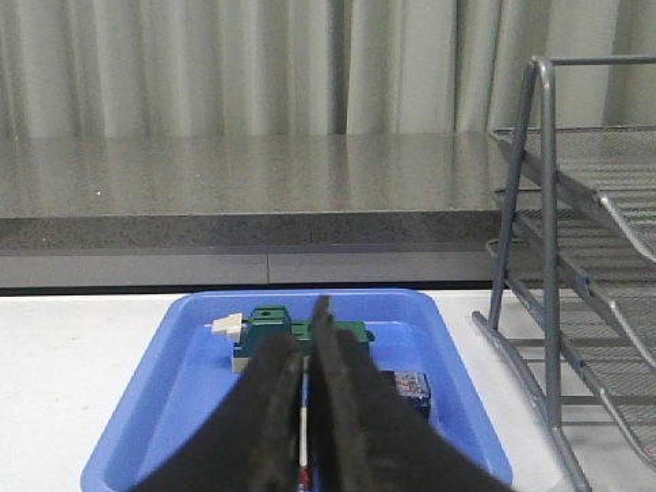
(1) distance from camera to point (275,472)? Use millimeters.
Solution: 76
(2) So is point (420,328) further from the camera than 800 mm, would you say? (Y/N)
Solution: N
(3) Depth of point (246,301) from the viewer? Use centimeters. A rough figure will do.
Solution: 68
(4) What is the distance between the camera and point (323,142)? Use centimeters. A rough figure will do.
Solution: 119
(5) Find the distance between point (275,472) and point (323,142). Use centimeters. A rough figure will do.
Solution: 113
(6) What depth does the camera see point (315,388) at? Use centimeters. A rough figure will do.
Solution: 11
